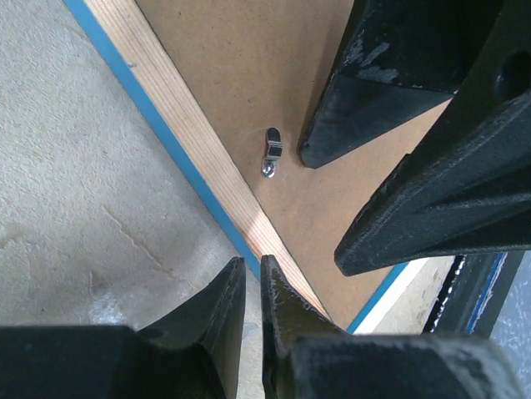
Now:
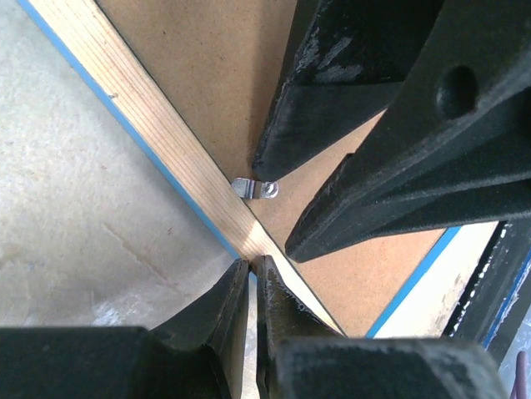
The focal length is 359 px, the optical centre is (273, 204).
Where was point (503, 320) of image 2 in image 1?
[479, 316]
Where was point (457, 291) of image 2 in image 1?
[435, 288]
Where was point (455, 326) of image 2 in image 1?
[435, 322]
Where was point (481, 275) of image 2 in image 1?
[457, 272]
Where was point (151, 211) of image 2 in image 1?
[148, 196]
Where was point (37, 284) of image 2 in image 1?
[37, 264]
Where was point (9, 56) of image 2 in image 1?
[21, 43]
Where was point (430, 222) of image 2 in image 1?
moved
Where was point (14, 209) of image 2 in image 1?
[19, 189]
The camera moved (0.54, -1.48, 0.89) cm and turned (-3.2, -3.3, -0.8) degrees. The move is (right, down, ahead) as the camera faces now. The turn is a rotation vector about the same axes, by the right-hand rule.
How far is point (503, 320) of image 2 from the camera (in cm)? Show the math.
Same point in image 1: (479, 316)
Lens distortion: small
Corrected for the turn = (479, 316) rotated by (3.2, 3.3, 0.8) degrees = (502, 301)
Shift in y = 301 - 320 = -19 px
Pixels from centre = 301 - 204 = 97 px
Depth = (focal length · move down - pixels from centre · move ahead) / shift = (359 · (-1.48) - 97 · 0.89) / (-19) = (-531.32 - 86.33) / (-19) = -617.65 / (-19) = 32.5 cm
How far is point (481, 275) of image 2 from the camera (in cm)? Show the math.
Same point in image 1: (457, 272)
Lens distortion: small
Corrected for the turn = (457, 272) rotated by (3.2, 3.3, 0.8) degrees = (481, 256)
Shift in y = 256 - 275 = -19 px
Pixels from centre = 256 - 204 = 52 px
Depth = (focal length · move down - pixels from centre · move ahead) / shift = (359 · (-1.48) - 52 · 0.89) / (-19) = (-531.32 - 46.28) / (-19) = -577.6 / (-19) = 30.4 cm
